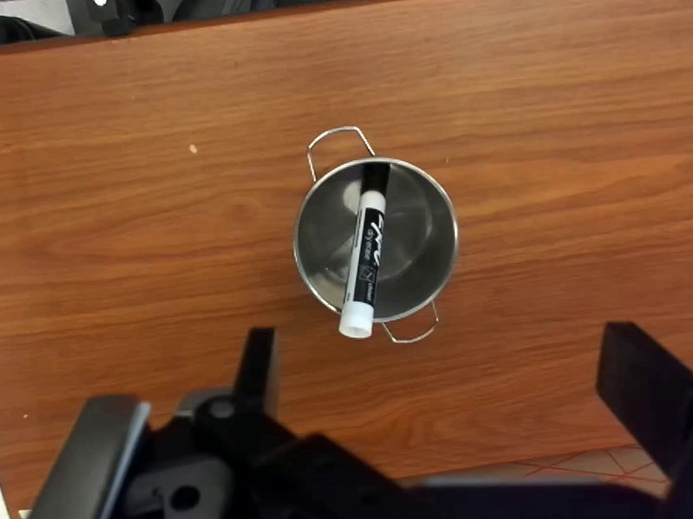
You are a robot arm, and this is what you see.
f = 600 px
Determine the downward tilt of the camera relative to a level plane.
75 deg.
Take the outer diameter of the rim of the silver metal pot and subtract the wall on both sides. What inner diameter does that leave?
89 mm.
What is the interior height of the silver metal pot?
71 mm.
